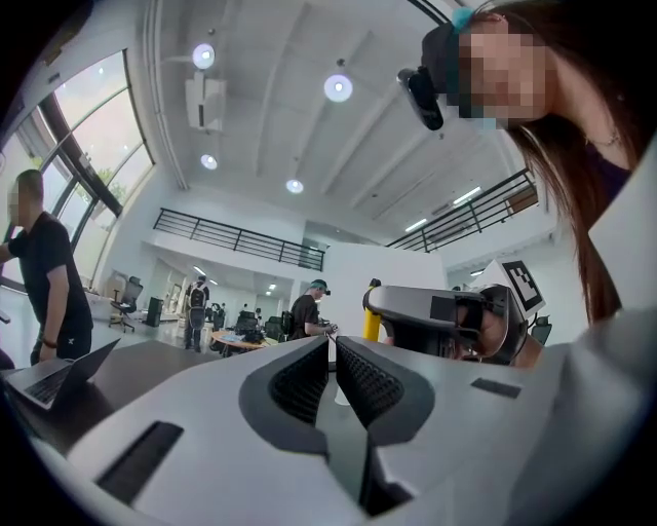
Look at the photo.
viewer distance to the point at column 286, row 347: 0.088 m.
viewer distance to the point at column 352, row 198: 5.098 m.
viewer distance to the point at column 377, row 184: 4.382 m.
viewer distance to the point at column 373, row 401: 0.063 m.
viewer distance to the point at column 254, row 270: 3.812 m.
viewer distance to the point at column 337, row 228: 5.245 m.
